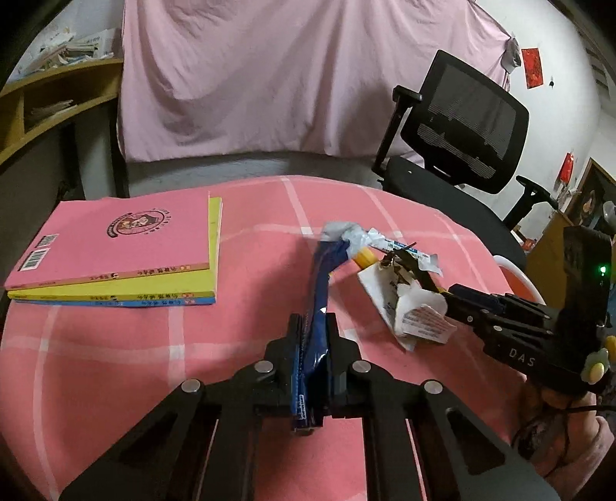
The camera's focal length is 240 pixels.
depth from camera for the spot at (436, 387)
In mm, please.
62 mm.
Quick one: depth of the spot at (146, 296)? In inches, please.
4.6 in.
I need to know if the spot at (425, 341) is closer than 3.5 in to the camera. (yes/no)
No.
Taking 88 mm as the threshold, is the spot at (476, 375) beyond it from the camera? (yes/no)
Yes.
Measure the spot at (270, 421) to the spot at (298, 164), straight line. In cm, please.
101.9 cm.
